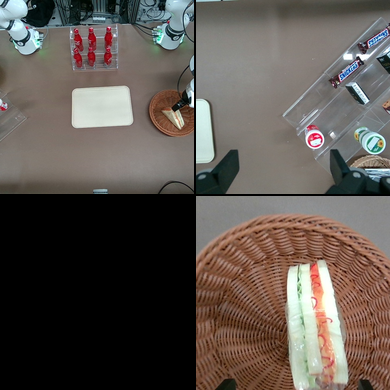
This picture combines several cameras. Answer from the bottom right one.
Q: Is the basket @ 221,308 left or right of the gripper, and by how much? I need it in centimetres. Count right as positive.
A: -11.2
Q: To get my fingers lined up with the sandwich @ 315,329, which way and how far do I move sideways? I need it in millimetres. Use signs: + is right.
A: 14
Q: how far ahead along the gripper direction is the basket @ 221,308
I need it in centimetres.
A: 12.6
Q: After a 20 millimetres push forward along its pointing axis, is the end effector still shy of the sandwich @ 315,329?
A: Yes
